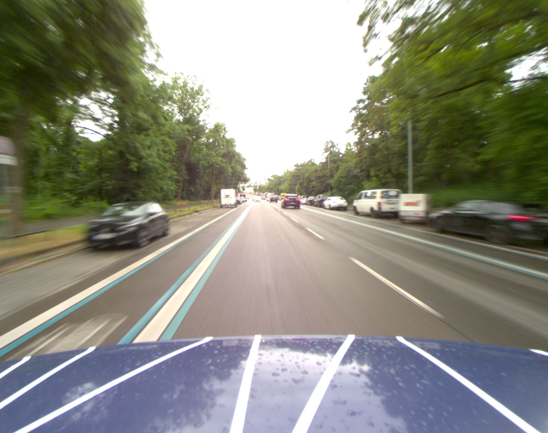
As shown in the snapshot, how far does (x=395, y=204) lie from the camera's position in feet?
61.7

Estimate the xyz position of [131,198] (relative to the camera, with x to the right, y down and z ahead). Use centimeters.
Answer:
(-1364, -173, 2545)

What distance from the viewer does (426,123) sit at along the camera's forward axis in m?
19.5

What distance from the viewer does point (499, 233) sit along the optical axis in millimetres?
9627

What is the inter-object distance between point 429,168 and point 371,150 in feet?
17.7

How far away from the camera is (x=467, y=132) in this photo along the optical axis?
18.3 metres

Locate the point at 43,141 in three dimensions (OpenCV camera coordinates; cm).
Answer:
(-1522, -495, 1701)

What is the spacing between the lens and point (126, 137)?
66.0ft

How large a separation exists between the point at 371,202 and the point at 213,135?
2877 cm

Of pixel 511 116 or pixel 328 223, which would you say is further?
pixel 328 223

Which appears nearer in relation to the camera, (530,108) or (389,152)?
(530,108)

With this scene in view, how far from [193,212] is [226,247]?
16.9 m

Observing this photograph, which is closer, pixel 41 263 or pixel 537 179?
pixel 41 263

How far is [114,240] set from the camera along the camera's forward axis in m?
7.75

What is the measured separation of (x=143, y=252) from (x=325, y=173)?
3877 cm

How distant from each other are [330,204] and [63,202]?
23.4 m

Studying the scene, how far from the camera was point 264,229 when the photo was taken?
13463 millimetres

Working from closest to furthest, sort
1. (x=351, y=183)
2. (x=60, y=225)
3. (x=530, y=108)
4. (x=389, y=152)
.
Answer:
1. (x=530, y=108)
2. (x=60, y=225)
3. (x=389, y=152)
4. (x=351, y=183)

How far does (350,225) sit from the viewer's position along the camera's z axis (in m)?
15.8

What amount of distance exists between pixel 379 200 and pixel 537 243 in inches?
405

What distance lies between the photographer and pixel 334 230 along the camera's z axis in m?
13.4

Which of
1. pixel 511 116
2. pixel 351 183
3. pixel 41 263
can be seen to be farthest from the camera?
pixel 351 183

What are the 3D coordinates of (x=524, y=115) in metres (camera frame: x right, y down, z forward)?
(10.87, -4.43, 12.48)
